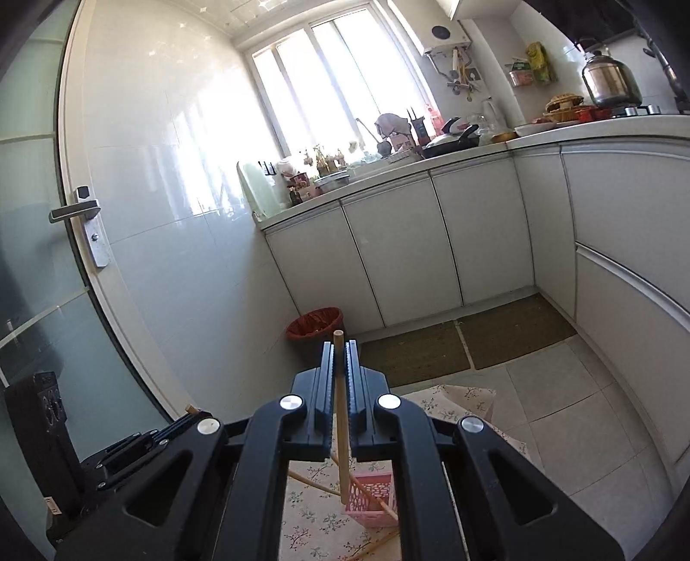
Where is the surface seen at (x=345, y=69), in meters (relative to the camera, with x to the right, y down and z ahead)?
(0.033, -1.490, 1.387)

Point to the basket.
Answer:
(371,515)

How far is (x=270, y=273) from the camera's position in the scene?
1.206m

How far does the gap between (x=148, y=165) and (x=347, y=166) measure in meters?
1.240

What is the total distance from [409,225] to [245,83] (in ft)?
4.959

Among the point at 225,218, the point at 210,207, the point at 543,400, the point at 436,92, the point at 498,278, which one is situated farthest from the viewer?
the point at 436,92

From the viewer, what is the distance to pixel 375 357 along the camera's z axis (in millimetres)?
1244

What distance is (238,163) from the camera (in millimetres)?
1128

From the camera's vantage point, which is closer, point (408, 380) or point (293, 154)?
point (408, 380)

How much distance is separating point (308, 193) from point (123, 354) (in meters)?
1.426

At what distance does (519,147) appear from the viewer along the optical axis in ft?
2.502

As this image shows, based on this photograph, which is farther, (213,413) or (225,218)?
(225,218)

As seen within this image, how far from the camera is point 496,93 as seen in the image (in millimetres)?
1083

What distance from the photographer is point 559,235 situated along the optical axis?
2.370 feet

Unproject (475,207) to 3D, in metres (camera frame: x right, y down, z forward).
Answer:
(0.581, -0.333, 1.004)

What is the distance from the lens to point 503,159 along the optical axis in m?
0.892

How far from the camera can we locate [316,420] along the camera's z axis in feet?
0.238

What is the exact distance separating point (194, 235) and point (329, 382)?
2.872 feet
